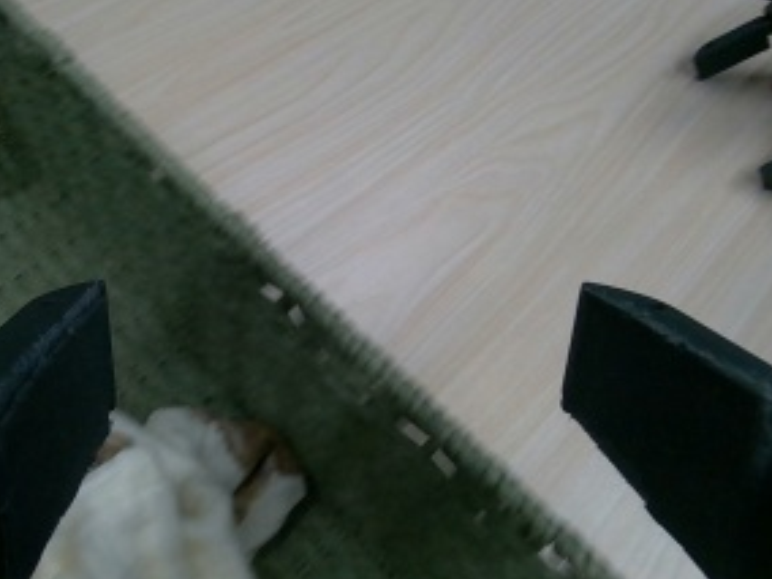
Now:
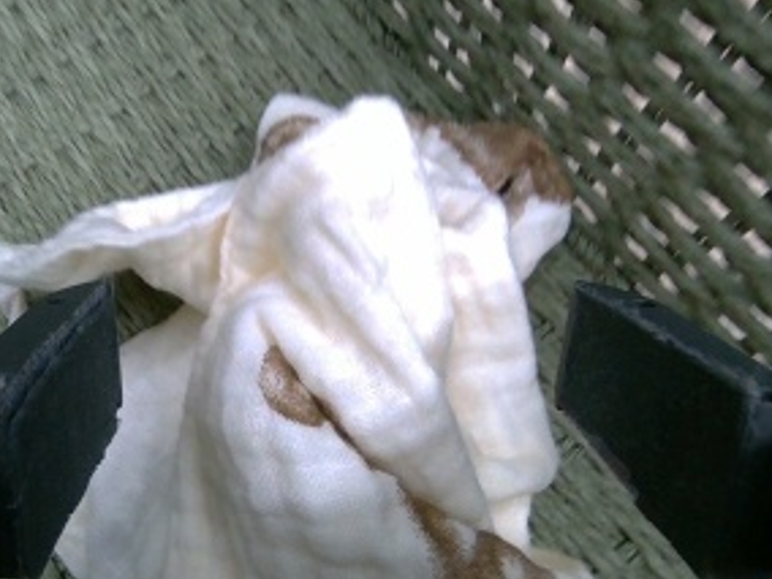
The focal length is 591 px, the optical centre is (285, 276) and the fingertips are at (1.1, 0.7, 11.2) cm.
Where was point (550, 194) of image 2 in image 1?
[287, 469]
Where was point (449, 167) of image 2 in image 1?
[212, 462]
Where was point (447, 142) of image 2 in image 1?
[221, 434]
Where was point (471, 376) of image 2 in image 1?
out of view
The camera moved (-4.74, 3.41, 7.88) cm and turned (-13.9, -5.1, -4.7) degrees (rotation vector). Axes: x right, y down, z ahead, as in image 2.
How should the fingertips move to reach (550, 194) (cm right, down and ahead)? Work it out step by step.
In image 1: (287, 469)
Lens distortion: small
Without the rotation = (287, 469) rotated by (13.9, 5.1, 4.7) degrees = (329, 321)
Parallax in x = 329 − 550 = -221 px
Pixels from centre = 329 − 285 = 44 px
Depth = (focal length × move right − pixels from centre × move ahead) / parallax = (591 × (-4.74) − 44 × 7.88) / (-221) = (-2801.34 − 346.72) / (-221) = -3148.06 / (-221) = 14.2 cm
Right of the camera = (x − centre x) × depth / focal length = (550 − 285) × 14.2 / 591 = 6.4 cm
Down from the camera = (y − centre y) × depth / focal length = (194 − 276) × 14.2 / 591 = -2.0 cm
Offset = (right, down, depth) − fingertips = (6.4, -2.0, 14.2) − (1.1, 0.7, 11.2) = (5.3, -2.7, 3.0) cm
Would closing now pinch that exact spot? no
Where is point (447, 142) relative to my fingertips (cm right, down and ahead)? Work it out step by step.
In image 1: (221, 434)
Lens distortion: small
Without the rotation = (221, 434) rotated by (13.9, 5.1, 4.7) degrees = (269, 283)
Parallax in x = 269 − 447 = -178 px
Pixels from centre = 269 − 285 = -16 px
Depth = (focal length × move right − pixels from centre × move ahead) / parallax = (591 × (-4.74) − (-16) × 7.88) / (-178) = (-2801.34 − (-126.08)) / (-178) = -2675.26 / (-178) = 15.0 cm
Right of the camera = (x − centre x) × depth / focal length = (447 − 285) × 15.0 / 591 = 4.1 cm
Down from the camera = (y − centre y) × depth / focal length = (142 − 276) × 15.0 / 591 = -3.4 cm
Offset = (right, down, depth) − fingertips = (4.1, -3.4, 15.0) − (1.1, 0.7, 11.2) = (3.0, -4.1, 3.8) cm
Would closing now pinch that exact spot? no
